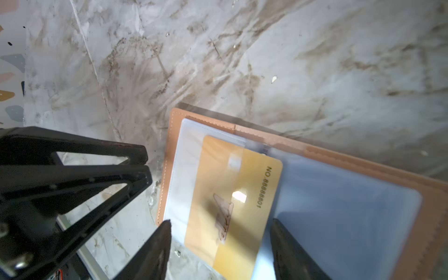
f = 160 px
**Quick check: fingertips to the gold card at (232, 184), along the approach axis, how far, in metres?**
0.016 m

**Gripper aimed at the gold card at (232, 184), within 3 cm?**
yes

